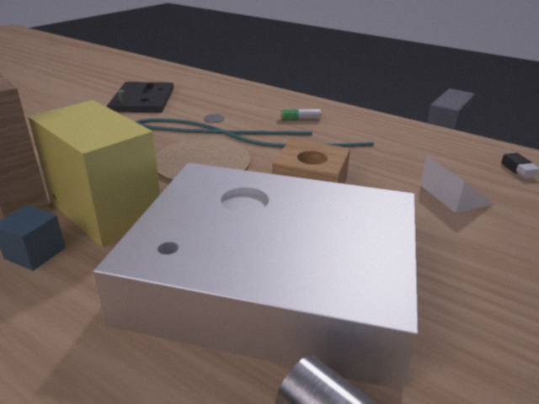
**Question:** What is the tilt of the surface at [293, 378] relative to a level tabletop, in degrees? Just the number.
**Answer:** 28

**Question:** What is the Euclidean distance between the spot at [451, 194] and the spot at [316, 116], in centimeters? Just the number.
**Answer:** 22.2

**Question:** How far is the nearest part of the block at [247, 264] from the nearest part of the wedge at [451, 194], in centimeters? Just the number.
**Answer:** 7.2

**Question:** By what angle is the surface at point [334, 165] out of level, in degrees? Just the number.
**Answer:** 0

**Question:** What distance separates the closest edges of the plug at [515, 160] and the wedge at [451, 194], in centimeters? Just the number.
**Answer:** 6.2

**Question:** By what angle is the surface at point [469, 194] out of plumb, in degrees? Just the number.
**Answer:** 0

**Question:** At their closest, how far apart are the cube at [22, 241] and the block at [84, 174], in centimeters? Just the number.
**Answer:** 2.1

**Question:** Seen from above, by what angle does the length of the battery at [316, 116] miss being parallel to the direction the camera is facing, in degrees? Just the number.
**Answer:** 86

